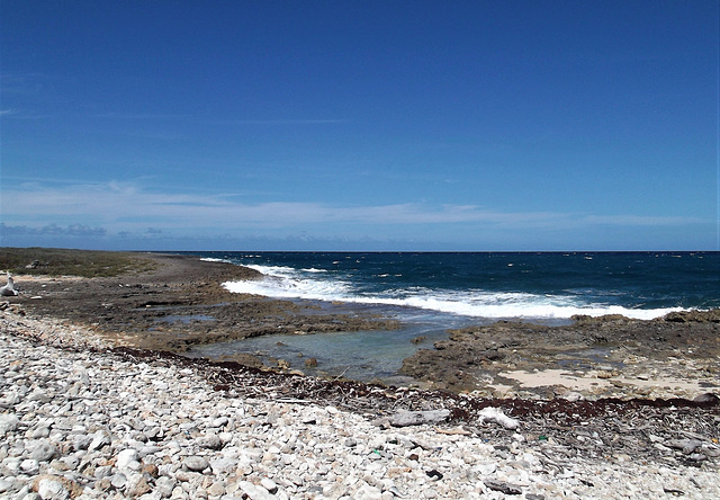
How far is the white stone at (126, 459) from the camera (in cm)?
524.2
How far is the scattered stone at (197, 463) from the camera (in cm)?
532.8
